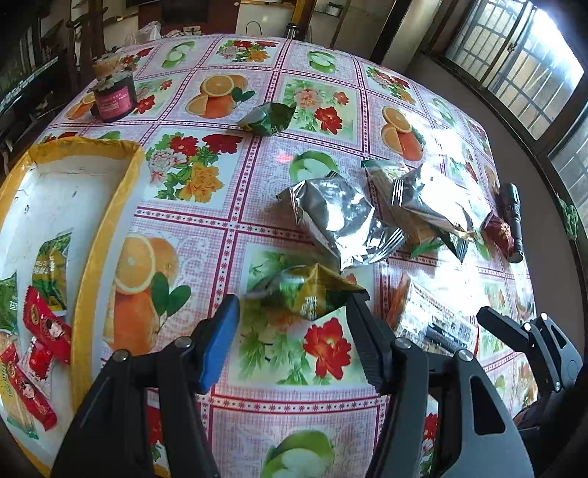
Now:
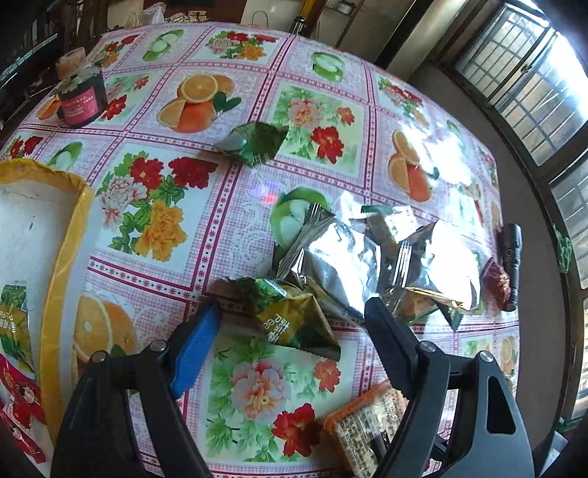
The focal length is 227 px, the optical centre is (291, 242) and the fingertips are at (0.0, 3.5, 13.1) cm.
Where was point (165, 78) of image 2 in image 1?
[187, 80]
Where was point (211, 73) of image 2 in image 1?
[226, 74]
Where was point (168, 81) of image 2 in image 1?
[190, 82]
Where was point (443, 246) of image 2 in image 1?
[431, 179]
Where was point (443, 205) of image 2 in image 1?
[435, 164]
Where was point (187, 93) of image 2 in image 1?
[209, 90]
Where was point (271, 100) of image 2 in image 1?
[279, 91]
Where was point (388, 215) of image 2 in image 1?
[384, 165]
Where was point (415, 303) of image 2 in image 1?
[418, 231]
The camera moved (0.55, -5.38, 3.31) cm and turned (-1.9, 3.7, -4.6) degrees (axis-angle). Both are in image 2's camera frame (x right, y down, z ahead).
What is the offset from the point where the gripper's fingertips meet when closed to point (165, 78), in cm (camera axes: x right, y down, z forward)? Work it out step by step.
Match in image 1: (187, 80)
Lens distortion: too large to triangulate
Depth by eye ≈ 17.7 cm
Right of the camera ≈ -14.4 cm
Down from the camera ≈ -18.7 cm
From the fingertips = (right, down, depth) − fingertips = (-14.4, -18.7, 17.7) − (0.0, 3.5, 13.1) = (-14.4, -22.2, 4.6) cm
Between the fingers? no
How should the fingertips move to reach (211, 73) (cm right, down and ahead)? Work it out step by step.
Match in image 1: (226, 74)
Lens distortion: too large to triangulate
Depth by eye ≈ 18.8 cm
Right of the camera ≈ -9.0 cm
Down from the camera ≈ -18.8 cm
From the fingertips = (right, down, depth) − fingertips = (-9.0, -18.8, 18.8) − (0.0, 3.5, 13.1) = (-9.0, -22.3, 5.7) cm
Between the fingers? no
